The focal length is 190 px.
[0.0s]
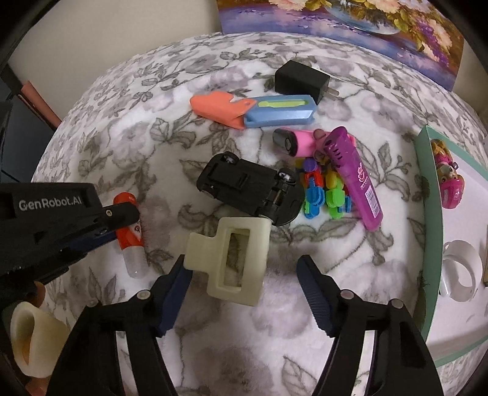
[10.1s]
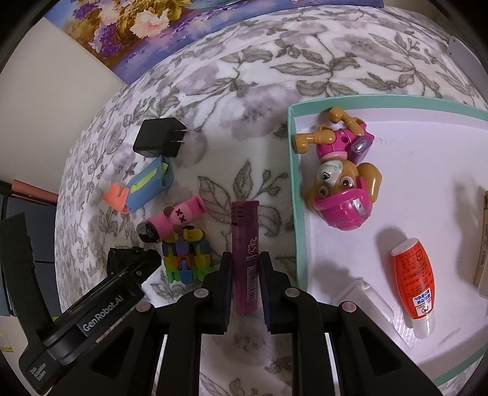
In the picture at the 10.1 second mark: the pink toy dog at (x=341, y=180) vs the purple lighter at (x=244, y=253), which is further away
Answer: The purple lighter.
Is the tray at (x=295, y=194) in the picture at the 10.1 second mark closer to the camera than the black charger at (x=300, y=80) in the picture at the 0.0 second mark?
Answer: Yep.
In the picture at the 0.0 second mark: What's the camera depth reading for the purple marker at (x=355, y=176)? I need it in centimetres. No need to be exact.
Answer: 9 cm.
